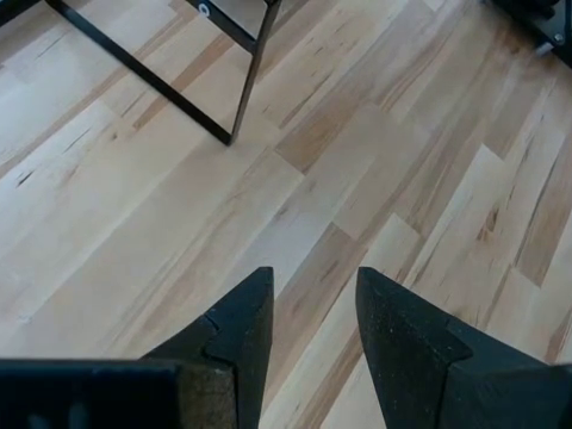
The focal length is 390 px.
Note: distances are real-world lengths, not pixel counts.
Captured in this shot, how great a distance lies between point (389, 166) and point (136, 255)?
0.827ft

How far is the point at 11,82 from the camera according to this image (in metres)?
0.309

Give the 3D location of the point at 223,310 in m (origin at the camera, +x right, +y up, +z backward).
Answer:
(-0.013, -0.019, -0.077)

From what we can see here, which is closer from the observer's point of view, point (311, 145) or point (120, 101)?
point (120, 101)

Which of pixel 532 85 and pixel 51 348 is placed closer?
pixel 51 348

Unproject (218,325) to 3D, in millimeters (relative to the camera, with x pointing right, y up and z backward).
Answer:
(-12, -20, -70)

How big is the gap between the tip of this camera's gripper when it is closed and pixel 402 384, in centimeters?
3.9

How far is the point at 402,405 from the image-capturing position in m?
0.076

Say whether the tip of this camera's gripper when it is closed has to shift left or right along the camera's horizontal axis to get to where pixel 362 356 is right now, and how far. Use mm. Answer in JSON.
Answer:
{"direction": "right", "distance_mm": 56}

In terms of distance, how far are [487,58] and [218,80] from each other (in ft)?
1.114

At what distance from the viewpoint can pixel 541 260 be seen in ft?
1.354

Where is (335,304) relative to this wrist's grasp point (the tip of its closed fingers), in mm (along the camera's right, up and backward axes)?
(33, -58, -226)

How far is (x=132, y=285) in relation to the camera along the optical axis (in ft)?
0.964

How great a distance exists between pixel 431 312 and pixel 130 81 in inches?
13.31

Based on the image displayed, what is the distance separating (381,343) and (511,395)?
4.1 cm

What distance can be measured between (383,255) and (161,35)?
0.292 meters

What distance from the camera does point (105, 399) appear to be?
0.035m

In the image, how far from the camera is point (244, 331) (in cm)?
6.8

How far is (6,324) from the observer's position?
0.264 m

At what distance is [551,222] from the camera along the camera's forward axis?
0.432 metres

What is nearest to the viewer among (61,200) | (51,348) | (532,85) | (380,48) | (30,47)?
(51,348)

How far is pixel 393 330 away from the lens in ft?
0.258

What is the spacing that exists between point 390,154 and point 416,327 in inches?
13.58

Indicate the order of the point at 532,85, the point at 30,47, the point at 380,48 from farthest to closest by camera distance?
the point at 532,85 > the point at 380,48 > the point at 30,47

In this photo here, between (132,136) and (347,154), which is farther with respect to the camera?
(347,154)

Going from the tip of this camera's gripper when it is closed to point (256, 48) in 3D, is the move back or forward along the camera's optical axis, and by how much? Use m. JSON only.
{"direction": "forward", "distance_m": 0.103}

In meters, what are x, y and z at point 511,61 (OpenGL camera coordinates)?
(0.287, 0.195, -0.488)
